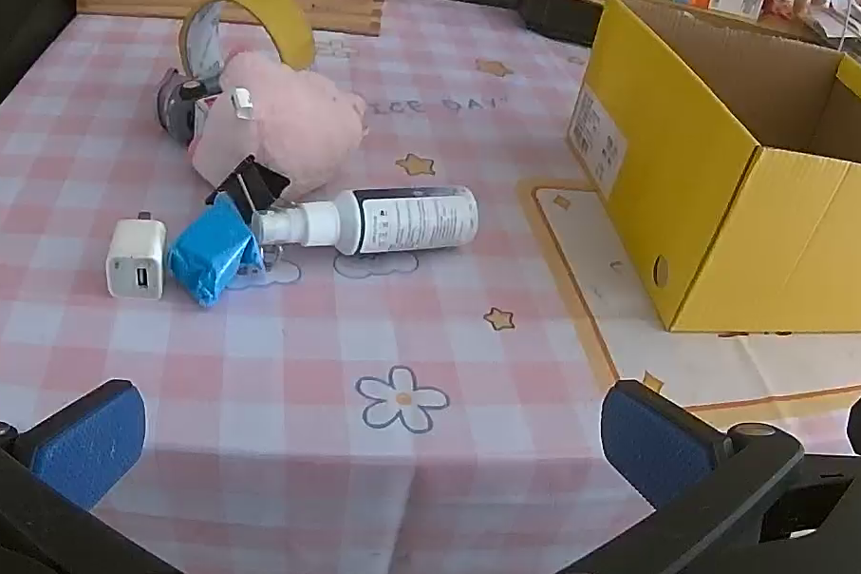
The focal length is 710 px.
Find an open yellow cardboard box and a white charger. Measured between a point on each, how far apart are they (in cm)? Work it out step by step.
Open yellow cardboard box: pixel (805, 204), depth ≈ 31.3 cm
White charger: pixel (136, 258), depth ≈ 31.7 cm
Gap across the image ≈ 33.1 cm
Depth gap = 31.7 - 31.3 = 0.4 cm
Straight-line distance = √(gap across the image² + depth gap²) = √(33.1² + 0.4²) = 33.1 cm
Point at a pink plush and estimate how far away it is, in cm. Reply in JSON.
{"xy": [283, 128], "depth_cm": 36.6}
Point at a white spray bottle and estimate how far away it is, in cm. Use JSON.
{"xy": [387, 220], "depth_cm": 36.0}
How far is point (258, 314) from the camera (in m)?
0.33
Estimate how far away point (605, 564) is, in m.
0.06
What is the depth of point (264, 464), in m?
0.27
